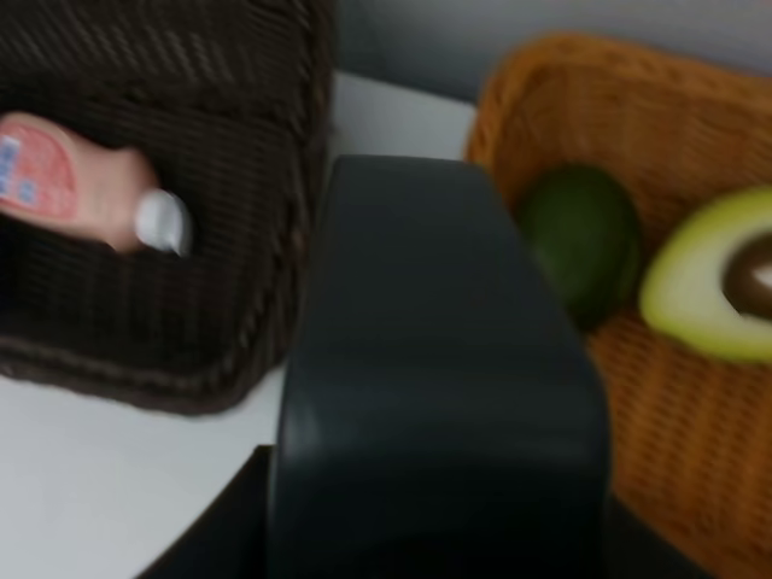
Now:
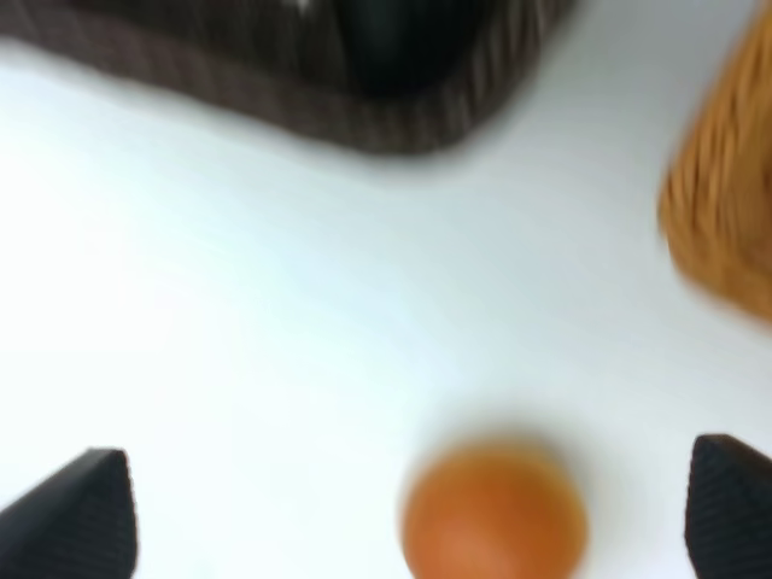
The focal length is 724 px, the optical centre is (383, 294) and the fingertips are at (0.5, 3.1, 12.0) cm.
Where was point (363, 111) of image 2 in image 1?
[179, 384]
